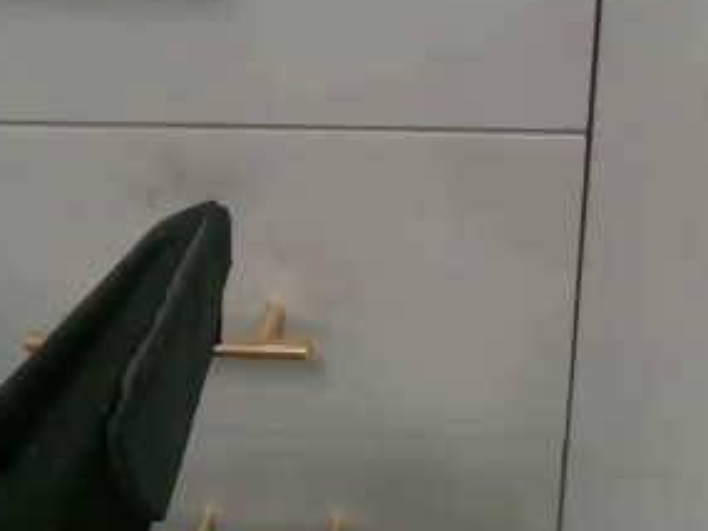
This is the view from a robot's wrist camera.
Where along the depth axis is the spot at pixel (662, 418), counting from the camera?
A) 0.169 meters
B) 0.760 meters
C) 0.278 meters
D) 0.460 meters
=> D
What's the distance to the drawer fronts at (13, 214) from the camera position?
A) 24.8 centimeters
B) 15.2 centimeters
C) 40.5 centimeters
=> C
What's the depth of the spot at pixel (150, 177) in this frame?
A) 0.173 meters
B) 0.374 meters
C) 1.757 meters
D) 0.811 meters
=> B
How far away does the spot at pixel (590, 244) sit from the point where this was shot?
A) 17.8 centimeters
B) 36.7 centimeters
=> B
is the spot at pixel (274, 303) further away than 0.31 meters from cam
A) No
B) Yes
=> B
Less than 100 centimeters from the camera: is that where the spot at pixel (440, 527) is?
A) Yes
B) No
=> A
